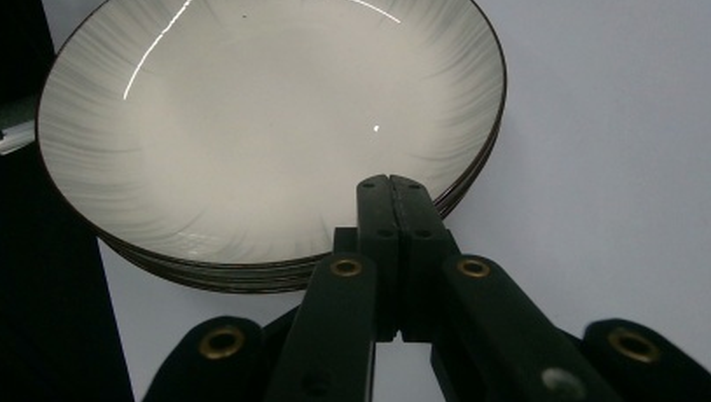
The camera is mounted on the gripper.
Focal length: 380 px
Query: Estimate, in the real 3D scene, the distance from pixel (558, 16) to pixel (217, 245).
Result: about 24 centimetres
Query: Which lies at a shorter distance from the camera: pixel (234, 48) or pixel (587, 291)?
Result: pixel (587, 291)
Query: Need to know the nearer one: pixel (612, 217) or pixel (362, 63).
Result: pixel (612, 217)
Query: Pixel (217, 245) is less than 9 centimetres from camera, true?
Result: no
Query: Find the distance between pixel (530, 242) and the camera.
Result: about 16 centimetres
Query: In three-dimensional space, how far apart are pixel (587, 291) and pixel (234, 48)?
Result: about 21 centimetres
